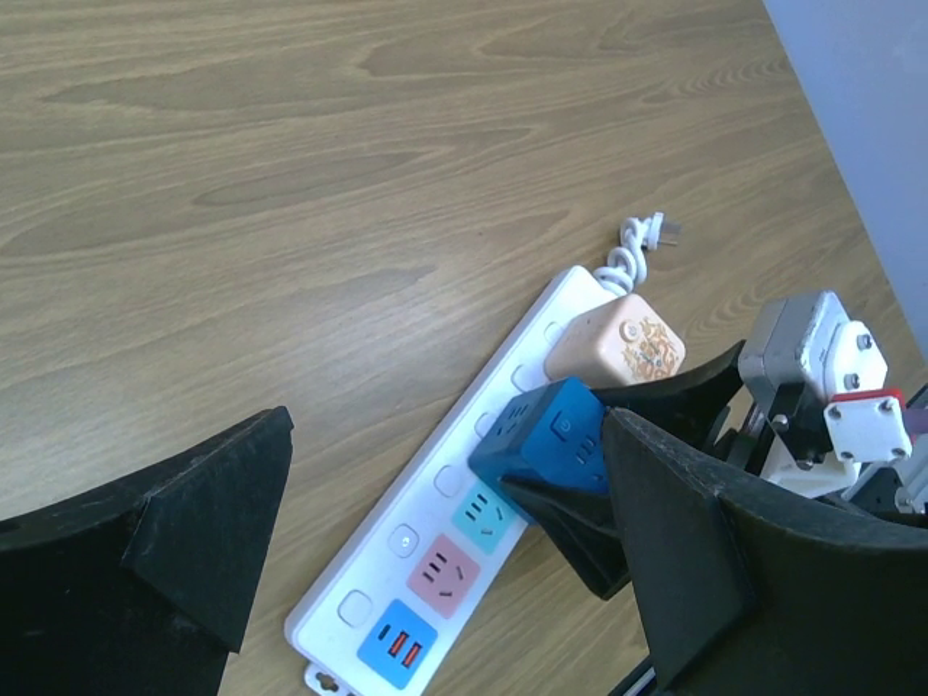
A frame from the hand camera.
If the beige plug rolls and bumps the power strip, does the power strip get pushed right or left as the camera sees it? left
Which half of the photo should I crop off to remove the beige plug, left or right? right
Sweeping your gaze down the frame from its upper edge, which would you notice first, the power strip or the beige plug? the beige plug
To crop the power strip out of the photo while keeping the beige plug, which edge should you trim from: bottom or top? bottom
